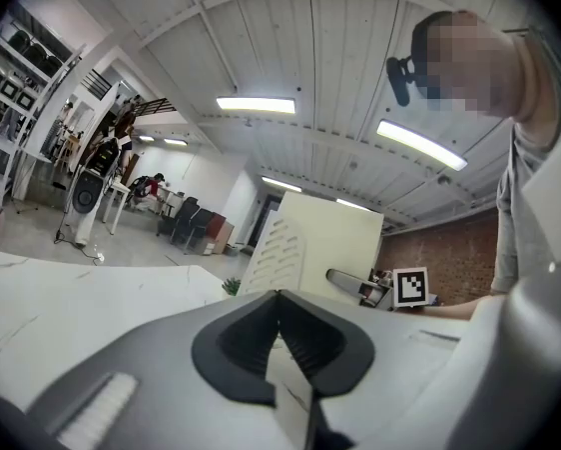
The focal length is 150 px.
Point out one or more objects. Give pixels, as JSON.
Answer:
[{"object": "ribbed white ceiling", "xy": [329, 54]}]

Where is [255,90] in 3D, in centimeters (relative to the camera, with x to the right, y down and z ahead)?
(-35.6, -201.1, 176.0)

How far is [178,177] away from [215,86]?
3.023 meters

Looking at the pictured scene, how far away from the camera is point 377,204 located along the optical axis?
149.00 inches

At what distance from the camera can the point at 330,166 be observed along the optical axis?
121.00 inches

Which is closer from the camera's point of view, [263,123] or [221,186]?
[263,123]

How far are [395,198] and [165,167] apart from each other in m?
6.734

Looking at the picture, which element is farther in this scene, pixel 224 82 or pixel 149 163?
pixel 149 163

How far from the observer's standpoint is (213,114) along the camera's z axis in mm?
2550

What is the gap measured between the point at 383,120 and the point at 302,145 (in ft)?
5.684

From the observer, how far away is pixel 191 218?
10.218 ft

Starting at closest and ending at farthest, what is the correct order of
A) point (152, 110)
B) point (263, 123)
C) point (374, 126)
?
point (374, 126)
point (263, 123)
point (152, 110)

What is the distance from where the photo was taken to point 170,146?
4.132m

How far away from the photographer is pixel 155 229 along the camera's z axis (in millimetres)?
2816

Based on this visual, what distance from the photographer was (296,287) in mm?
305

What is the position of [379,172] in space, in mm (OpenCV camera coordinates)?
(1938, -998, 2553)

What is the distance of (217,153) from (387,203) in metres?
4.891

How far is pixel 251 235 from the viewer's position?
5193 mm
